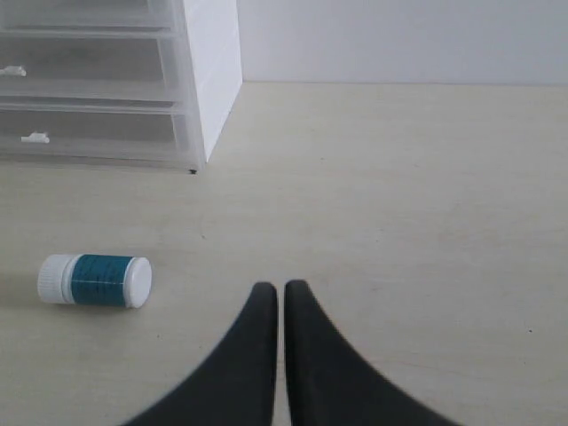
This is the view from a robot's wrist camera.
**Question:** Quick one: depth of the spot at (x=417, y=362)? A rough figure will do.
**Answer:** 288 mm or so.

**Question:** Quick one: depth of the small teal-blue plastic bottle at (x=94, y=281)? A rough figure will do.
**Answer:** 310 mm or so.

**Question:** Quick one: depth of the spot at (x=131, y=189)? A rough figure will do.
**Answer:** 450 mm or so.

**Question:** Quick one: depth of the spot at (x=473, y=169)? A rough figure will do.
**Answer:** 466 mm or so.

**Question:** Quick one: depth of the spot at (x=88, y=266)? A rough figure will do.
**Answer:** 315 mm or so.

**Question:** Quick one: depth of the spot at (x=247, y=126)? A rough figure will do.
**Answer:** 555 mm or so.

